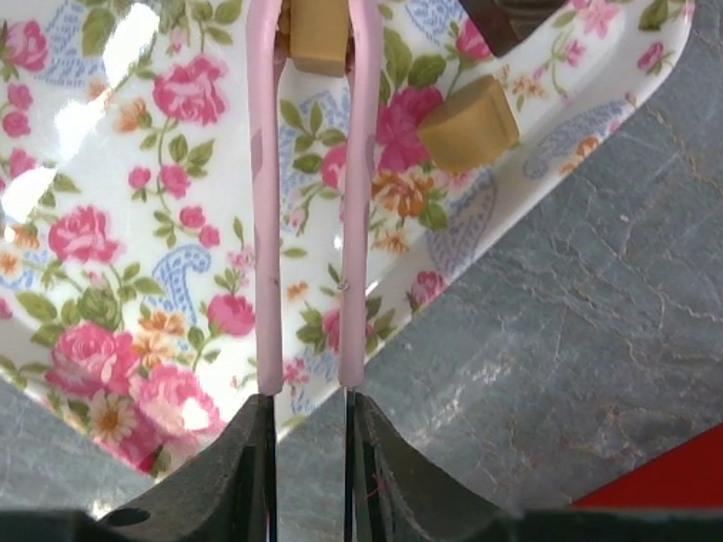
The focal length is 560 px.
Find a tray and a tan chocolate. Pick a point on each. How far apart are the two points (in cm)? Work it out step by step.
Tray: pixel (101, 130), depth ≈ 15.6 cm
Tan chocolate: pixel (469, 130), depth ≈ 14.3 cm
Offset across the image ≈ 10.0 cm
Depth offset = 15.6 - 14.3 = 1.3 cm
Straight-line distance = √(offset across the image² + depth offset²) = √(10.0² + 1.3²) = 10.1 cm
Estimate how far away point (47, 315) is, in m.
0.17
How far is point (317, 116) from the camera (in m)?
0.16
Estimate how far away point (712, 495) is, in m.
0.19
